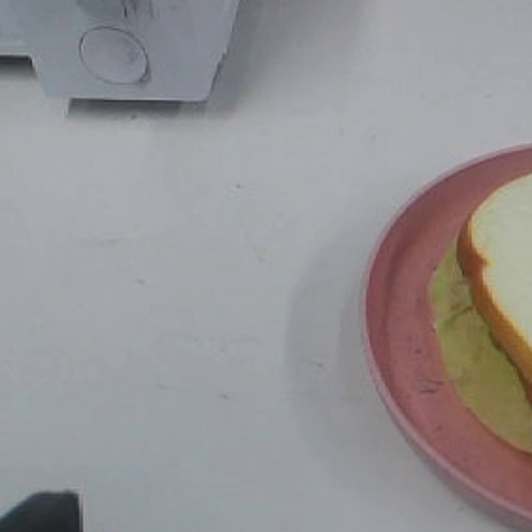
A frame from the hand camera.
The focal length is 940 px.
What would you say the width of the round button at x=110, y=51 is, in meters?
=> about 0.034 meters
